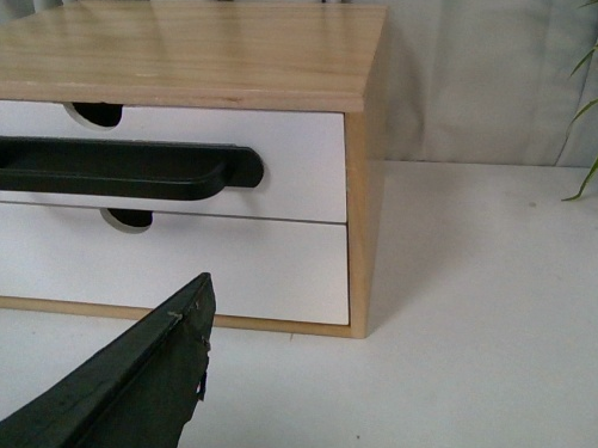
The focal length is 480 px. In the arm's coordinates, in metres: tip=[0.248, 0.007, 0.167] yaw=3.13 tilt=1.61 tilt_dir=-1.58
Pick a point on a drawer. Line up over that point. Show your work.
Drawer: pixel (296, 159)
Spot straight below the gripper: below the picture
Gap right in the picture ~ -0.050 m
Gap up in the picture ~ 0.187 m
Picture right, in the arm's axes = (cos(yaw), sin(yaw)) = (cos(3.13), sin(3.13)) = (-1.000, 0.012)
Picture up, in the arm's axes = (-sin(yaw), cos(yaw)) = (-0.012, -1.000)
Move = gap right * picture right + gap up * picture up = -0.050 * (-1.000, 0.012) + 0.187 * (-0.012, -1.000) = (0.048, -0.188) m
New position = tip + move = (0.248, 0.007) + (0.048, -0.188) = (0.296, -0.181) m
Length of the move = sqrt(0.048**2 + (-0.188)**2) = 0.194 m
Lined up to begin with (within 0.02 m)? 0.194 >= 0.02, so no
